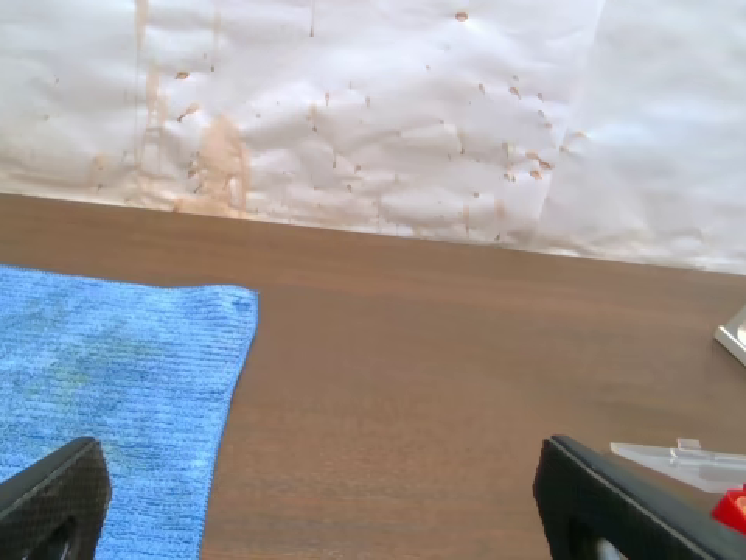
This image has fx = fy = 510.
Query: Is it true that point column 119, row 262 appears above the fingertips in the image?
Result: yes
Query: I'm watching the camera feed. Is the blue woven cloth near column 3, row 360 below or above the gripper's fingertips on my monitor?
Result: above
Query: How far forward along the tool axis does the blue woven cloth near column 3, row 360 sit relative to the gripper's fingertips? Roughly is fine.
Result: about 21 cm
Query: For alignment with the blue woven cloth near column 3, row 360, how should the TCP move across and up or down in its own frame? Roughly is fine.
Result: 23 cm to the left; 13 cm down
